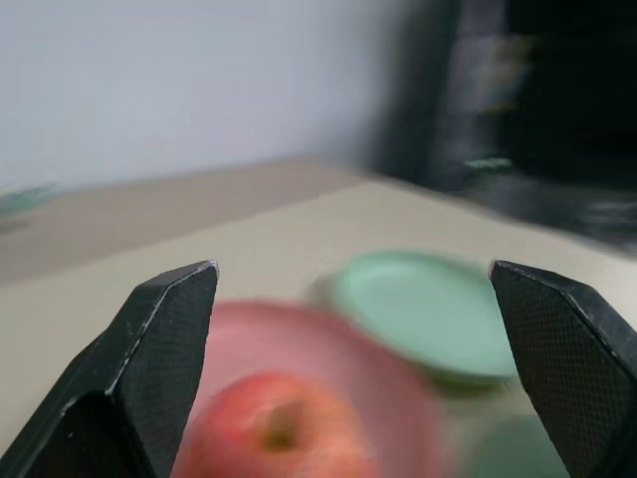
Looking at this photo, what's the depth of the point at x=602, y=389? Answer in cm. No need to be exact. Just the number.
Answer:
6
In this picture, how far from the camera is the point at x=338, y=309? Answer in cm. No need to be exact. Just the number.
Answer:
33
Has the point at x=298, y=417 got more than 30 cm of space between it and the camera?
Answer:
No.
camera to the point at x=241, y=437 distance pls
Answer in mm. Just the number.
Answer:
143
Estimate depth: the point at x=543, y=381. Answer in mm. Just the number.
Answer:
77
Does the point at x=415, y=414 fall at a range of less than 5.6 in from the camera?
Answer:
No.
